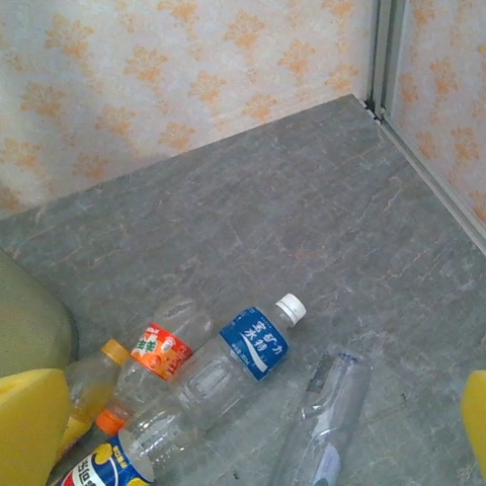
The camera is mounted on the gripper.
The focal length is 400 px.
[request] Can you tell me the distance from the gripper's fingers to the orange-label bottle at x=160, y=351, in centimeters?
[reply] 34.3cm
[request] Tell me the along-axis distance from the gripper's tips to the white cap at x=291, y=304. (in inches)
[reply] 11.2in
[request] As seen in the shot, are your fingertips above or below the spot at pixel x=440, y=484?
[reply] Above
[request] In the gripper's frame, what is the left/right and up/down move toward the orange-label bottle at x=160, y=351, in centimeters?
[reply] 10.8cm to the left / 21.1cm down
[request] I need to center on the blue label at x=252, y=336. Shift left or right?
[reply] Left
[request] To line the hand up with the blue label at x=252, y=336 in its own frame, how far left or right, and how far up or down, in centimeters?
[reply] 1.2cm to the left / 18.9cm down
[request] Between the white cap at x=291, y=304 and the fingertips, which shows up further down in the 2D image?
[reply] The fingertips
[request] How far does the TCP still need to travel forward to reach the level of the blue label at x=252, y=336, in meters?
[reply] 0.246m
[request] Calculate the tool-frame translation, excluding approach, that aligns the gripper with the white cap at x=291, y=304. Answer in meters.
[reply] 0.028m to the right / 0.177m down
